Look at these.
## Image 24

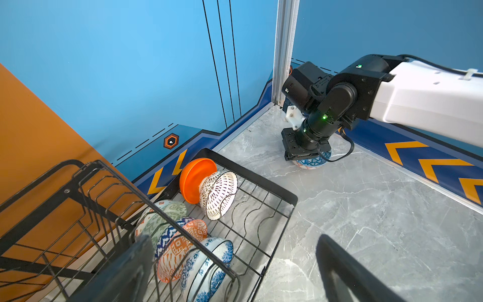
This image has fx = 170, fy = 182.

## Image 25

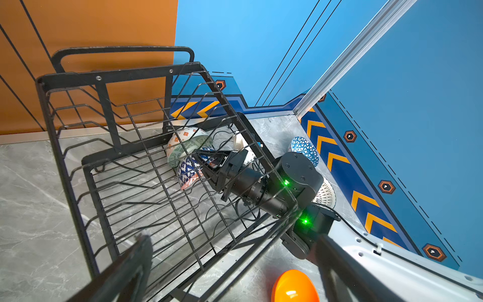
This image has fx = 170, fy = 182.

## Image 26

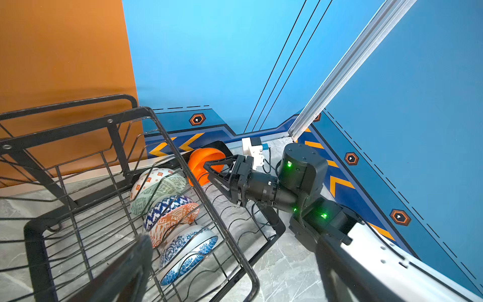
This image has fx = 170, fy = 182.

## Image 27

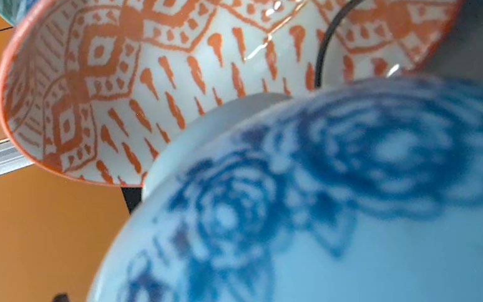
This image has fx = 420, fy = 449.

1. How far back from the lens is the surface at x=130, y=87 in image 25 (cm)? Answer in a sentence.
Measured from the camera, the surface at x=130, y=87 in image 25 is 39.4 centimetres away.
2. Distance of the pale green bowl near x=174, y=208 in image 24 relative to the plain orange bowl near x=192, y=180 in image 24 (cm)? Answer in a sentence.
distance from the plain orange bowl near x=192, y=180 in image 24 to the pale green bowl near x=174, y=208 in image 24 is roughly 7.2 centimetres
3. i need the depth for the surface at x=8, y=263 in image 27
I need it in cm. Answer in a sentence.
The depth of the surface at x=8, y=263 in image 27 is 64.4 centimetres.
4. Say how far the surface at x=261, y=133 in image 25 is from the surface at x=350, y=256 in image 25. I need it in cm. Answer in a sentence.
The vector from the surface at x=261, y=133 in image 25 to the surface at x=350, y=256 in image 25 has a length of 56.3 centimetres.
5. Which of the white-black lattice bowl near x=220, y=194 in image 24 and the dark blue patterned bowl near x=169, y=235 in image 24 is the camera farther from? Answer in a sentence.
Ranking the white-black lattice bowl near x=220, y=194 in image 24 and the dark blue patterned bowl near x=169, y=235 in image 24 by depth, the farther comes out as the white-black lattice bowl.
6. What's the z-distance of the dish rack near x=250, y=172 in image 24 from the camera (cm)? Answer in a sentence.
Seen from the camera, the dish rack near x=250, y=172 in image 24 lies at a depth of 43.2 centimetres.
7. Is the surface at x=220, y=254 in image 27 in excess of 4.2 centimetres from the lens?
Yes.
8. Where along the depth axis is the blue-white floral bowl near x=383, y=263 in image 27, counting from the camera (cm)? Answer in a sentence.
The camera depth at the blue-white floral bowl near x=383, y=263 in image 27 is 5.6 centimetres.
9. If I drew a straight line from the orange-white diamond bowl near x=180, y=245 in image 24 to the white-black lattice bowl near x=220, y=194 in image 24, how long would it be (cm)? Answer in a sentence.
The orange-white diamond bowl near x=180, y=245 in image 24 and the white-black lattice bowl near x=220, y=194 in image 24 sit about 13.3 centimetres from each other.
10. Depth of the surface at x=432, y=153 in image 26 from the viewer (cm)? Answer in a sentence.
The camera depth at the surface at x=432, y=153 in image 26 is 42.2 centimetres.
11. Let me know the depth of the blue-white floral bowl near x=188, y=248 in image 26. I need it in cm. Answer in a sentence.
The blue-white floral bowl near x=188, y=248 in image 26 is at a depth of 27.8 centimetres.
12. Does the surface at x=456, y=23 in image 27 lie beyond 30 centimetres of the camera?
No.
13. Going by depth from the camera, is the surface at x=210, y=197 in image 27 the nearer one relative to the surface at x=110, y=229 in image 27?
Yes.
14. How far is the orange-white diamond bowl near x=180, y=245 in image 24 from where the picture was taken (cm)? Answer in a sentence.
The orange-white diamond bowl near x=180, y=245 in image 24 lies at roughly 30.7 centimetres from the camera.
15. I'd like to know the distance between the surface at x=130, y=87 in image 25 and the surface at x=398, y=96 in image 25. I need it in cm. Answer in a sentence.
The segment joining the surface at x=130, y=87 in image 25 and the surface at x=398, y=96 in image 25 has a length of 76.1 centimetres.
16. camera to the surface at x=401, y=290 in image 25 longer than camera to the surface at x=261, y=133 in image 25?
No.
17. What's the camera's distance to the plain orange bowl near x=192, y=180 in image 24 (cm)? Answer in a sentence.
The camera depth at the plain orange bowl near x=192, y=180 in image 24 is 41.0 centimetres.
